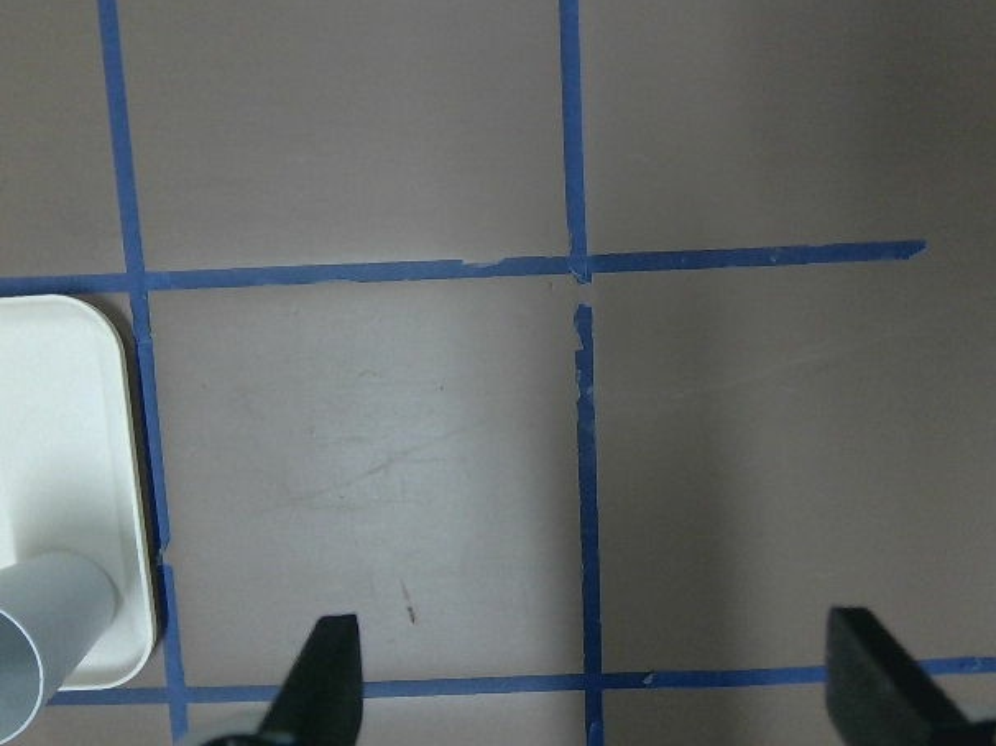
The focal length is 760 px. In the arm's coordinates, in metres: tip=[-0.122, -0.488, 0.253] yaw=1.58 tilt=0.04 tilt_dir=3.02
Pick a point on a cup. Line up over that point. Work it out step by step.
Cup: at (56, 597)
Spot straight below the gripper: (554, 422)
Error right in the picture ≈ -0.255 m
Error up in the picture ≈ -0.077 m
Picture right, in the arm's axes = (cos(yaw), sin(yaw)) = (cos(1.58), sin(1.58)) = (-0.009, 1.000)
Picture up, in the arm's axes = (-sin(yaw), cos(yaw)) = (-1.000, -0.009)
Move = error right × picture right + error up × picture up = -0.255 × (-0.009, 1.000) + (-0.077) × (-1.000, -0.009) = (0.079, -0.254) m
Goal = tip + move = (-0.122, -0.488) + (0.079, -0.254) = (-0.043, -0.742) m
Distance to move = √(0.079² + (-0.254)²) = 0.266 m
Lined up already (within 0.02 m)? 0.266 ≥ 0.02, so no
